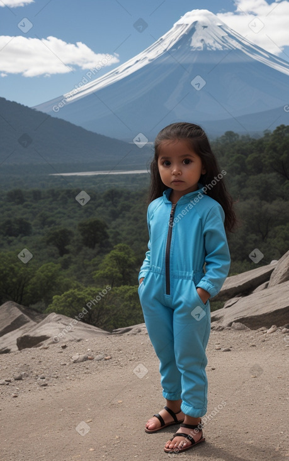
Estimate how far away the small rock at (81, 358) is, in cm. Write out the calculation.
Edges: (71, 360), (92, 357)
Actual size ≈ 21.1 cm
Apparent size = sqrt((92 - 71)^2 + (360 - 357)^2) = 21 px
Focal length ≈ 500 px
Distance = focal length * actual size / apparent size = 500 * 21.1 / 21 = 502.4 cm
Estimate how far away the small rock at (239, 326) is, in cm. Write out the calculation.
Edges: (230, 326), (247, 326)
Actual size ≈ 18.5 cm
Apparent size = 247 - 230 = 17 px
Distance = focal length * actual size / apparent size = 500 * 18.5 / 17 = 544.1 cm
